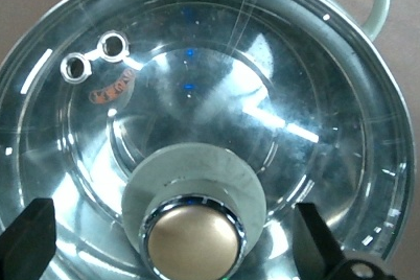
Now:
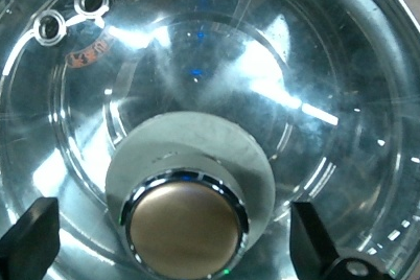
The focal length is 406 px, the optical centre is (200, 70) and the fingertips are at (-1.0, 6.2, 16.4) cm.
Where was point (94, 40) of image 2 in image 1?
[115, 80]
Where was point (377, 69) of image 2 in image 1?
[353, 97]
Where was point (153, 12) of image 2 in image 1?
[155, 39]
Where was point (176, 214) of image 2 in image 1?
[186, 232]
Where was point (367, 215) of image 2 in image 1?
[343, 222]
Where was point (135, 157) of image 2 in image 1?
[149, 180]
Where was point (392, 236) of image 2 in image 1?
[365, 241]
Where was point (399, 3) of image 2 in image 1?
[372, 52]
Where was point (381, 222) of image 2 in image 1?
[357, 228]
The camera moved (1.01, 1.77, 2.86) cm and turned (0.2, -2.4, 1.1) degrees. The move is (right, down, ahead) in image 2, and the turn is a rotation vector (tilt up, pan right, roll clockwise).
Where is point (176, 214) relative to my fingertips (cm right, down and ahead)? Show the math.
Match in image 1: (186, 232)
Lens distortion: small
Without the rotation = (186, 232) rotated by (-0.2, 2.4, -1.1) degrees = (206, 234)
Shift in x = 206 - 176 = 30 px
Pixels from centre = 206 - 200 = 6 px
Depth = (focal length · move right - pixels from centre · move ahead) / shift = (406 · 1.01 - 6 · 2.86) / 30 = (410.06 - 17.16) / 30 = 392.9 / 30 = 13.1 cm
Right of the camera = (x - centre x) · depth / focal length = (176 - 200) · 13.1 / 406 = -0.8 cm
Down from the camera = (y - centre y) · depth / focal length = (214 - 70) · 13.1 / 406 = 4.6 cm
From the fingertips = (right, down, depth) - fingertips = (-0.8, 4.6, 13.1) - (-1.0, 6.2, 16.4) = (0.2, -1.6, -3.3) cm
Between the fingers? no
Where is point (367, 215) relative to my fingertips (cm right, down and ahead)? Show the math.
Match in image 1: (343, 222)
Lens distortion: small
Without the rotation = (343, 222) rotated by (-0.2, 2.4, -1.1) degrees = (366, 223)
Shift in y = 223 - 215 = 8 px, too small to triangulate
Depth by eye ≈ 19.3 cm
Right of the camera = (x - centre x) · depth / focal length = (367 - 200) · 19.3 / 406 = 7.9 cm
Down from the camera = (y - centre y) · depth / focal length = (215 - 70) · 19.3 / 406 = 6.9 cm
From the fingertips = (right, down, depth) - fingertips = (7.9, 6.9, 19.3) - (-1.0, 6.2, 16.4) = (8.9, 0.7, 2.9) cm
Between the fingers? no
